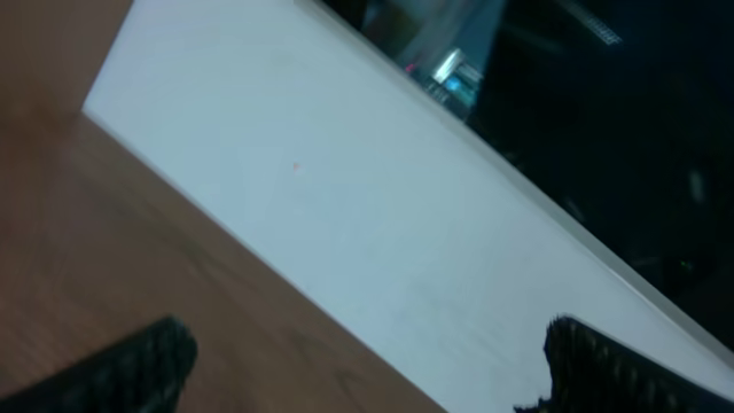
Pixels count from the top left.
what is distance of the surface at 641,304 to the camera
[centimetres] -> 55.0 cm
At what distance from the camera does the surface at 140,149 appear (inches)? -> 24.4 in
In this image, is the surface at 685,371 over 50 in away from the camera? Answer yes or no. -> no
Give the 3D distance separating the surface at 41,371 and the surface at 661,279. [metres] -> 0.951 m
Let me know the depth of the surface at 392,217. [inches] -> 22.7 in
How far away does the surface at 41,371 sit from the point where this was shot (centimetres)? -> 30.9 cm
